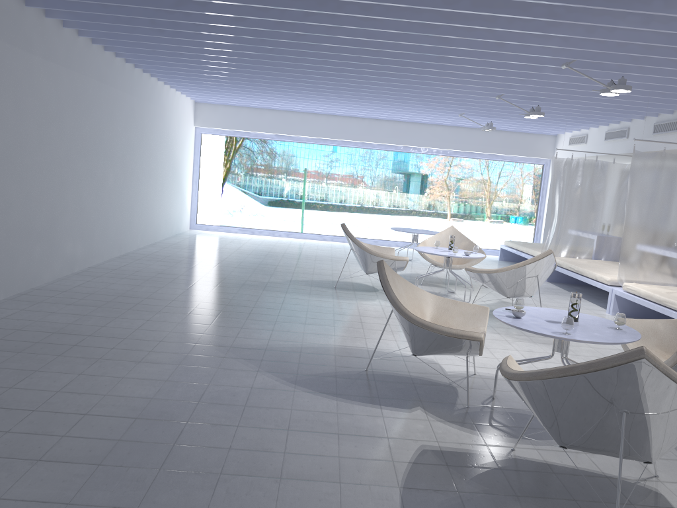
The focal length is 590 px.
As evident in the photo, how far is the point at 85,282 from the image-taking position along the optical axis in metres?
5.92

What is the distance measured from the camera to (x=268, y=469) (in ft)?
8.26

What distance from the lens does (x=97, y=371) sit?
11.4 ft

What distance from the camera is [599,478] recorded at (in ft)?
8.86

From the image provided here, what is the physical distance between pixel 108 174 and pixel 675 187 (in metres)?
6.57

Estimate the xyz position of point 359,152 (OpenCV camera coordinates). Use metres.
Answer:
(0.48, -2.27, 13.12)

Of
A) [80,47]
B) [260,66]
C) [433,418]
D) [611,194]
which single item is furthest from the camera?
[611,194]

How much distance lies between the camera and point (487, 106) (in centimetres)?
852

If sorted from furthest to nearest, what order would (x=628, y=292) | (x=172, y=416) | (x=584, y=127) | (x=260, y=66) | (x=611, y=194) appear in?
(x=584, y=127) > (x=611, y=194) > (x=260, y=66) > (x=628, y=292) > (x=172, y=416)

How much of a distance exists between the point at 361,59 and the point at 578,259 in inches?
178

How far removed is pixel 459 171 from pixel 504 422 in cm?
1049

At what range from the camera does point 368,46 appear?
5341 mm

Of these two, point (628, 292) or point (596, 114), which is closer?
point (628, 292)

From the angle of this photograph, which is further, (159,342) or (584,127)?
(584,127)

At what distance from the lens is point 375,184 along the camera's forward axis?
13.2m

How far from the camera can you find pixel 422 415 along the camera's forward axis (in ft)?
10.7

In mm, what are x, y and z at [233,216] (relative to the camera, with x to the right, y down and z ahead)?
(-2369, -845, 13255)

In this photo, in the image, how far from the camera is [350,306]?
588cm

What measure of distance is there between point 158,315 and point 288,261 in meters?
3.74

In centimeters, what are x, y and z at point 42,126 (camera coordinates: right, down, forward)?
(-272, -117, 539)

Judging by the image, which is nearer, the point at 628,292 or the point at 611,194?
the point at 628,292

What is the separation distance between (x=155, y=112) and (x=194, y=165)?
275 cm

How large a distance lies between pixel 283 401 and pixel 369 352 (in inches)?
47.4
